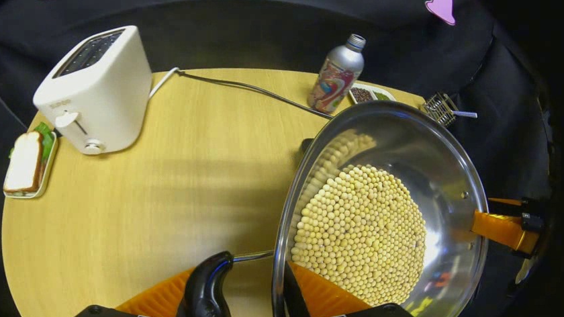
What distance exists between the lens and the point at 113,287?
0.542 feet

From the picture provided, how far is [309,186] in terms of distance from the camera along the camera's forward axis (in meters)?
0.177

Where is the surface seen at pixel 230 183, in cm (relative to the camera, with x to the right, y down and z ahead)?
(-7.0, 3.9, 28.6)

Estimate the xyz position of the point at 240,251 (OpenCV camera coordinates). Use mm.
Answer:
(-49, 132, 241)

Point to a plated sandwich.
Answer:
(25, 165)

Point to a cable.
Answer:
(236,84)

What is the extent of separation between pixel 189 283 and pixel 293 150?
27.0 cm

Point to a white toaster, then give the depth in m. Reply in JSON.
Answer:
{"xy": [95, 91], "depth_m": 0.169}

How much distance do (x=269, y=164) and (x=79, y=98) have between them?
27.9cm

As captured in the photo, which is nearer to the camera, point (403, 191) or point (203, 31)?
point (403, 191)

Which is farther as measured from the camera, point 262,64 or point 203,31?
point 262,64

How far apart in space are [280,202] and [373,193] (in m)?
0.130

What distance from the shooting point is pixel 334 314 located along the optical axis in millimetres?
73

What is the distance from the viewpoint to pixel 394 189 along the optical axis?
21.7cm

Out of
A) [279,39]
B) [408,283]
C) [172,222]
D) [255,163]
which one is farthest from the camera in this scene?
[279,39]

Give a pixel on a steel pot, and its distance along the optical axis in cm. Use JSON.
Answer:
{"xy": [424, 155], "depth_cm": 20.4}

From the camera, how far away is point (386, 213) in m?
0.202

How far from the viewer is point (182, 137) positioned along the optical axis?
1.010 feet

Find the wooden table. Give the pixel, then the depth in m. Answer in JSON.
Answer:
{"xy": [142, 202], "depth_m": 0.241}

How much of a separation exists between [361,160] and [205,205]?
201 mm

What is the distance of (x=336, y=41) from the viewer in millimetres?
431

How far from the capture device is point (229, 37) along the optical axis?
1.205 ft
